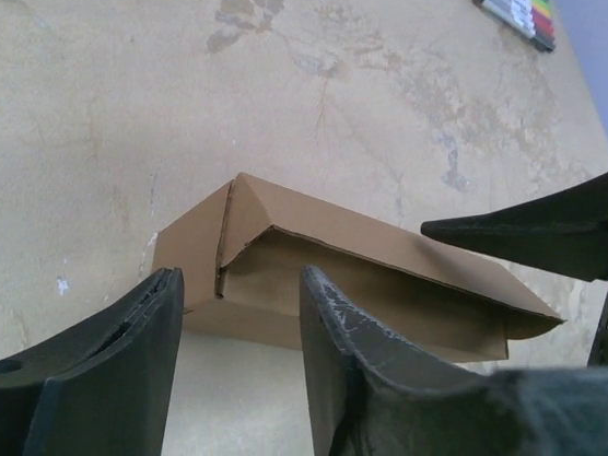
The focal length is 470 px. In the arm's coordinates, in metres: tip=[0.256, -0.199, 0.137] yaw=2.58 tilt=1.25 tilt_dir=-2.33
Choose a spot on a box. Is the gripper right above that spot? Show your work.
Box: at (261, 231)
Where the gripper would land: (130, 317)
Gap right in the image ≈ 0.013 m
Gap up in the image ≈ 0.019 m
Image right, in the arm's axes = (cos(yaw), sin(yaw)) = (cos(2.58), sin(2.58)) = (-0.846, 0.533)
Image up, in the arm's axes = (-sin(yaw), cos(yaw)) = (-0.533, -0.846)
Move = gap right * image right + gap up * image up = 0.013 * (-0.846, 0.533) + 0.019 * (-0.533, -0.846) = (-0.021, -0.009) m
New position = tip + move = (0.256, -0.199) + (-0.021, -0.009) = (0.235, -0.208) m
Distance to move = sqrt((-0.021)^2 + (-0.009)^2) = 0.023 m
Lined up (within 0.02 m)? 0.023 >= 0.02, so no
